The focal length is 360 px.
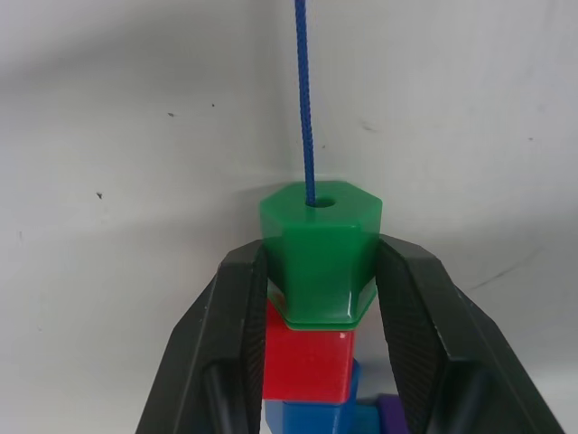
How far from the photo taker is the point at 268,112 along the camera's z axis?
0.093m

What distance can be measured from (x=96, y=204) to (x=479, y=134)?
111 mm

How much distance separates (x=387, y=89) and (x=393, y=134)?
0.038ft

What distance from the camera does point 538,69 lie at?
8.5cm

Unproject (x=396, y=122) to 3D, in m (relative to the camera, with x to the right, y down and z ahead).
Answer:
(0.028, -0.024, 0.092)

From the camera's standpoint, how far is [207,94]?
92 millimetres

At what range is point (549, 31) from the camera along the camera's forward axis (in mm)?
81

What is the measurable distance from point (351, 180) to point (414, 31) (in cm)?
3.9

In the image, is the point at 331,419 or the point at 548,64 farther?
the point at 331,419

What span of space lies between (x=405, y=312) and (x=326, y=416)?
0.207 feet

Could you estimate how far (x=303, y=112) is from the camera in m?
0.083

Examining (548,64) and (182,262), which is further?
(182,262)

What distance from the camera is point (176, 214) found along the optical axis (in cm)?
10.8

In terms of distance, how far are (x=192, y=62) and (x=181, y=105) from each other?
11mm

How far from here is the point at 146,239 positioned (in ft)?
0.370

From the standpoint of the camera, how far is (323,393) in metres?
0.105

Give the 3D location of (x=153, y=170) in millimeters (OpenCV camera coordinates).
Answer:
(-39, -13, 102)

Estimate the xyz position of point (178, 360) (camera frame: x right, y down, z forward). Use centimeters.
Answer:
(-2.0, 2.5, 6.2)

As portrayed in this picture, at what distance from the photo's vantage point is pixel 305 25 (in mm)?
77
